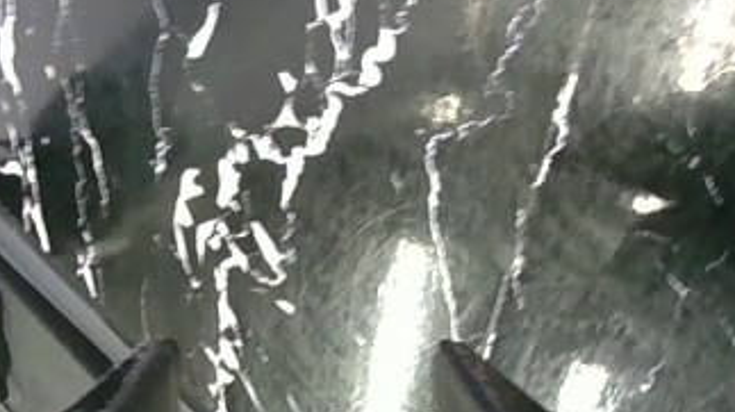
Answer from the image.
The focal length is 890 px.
How far is the near-edge rail at (32, 351) displaced sideways from the gripper fingers in cm? Just the number. Count right as positive. -12.1
How far must the jaws travel forward to reach the level of the near-edge rail at (32, 351) in cm? Just the number. 13.6
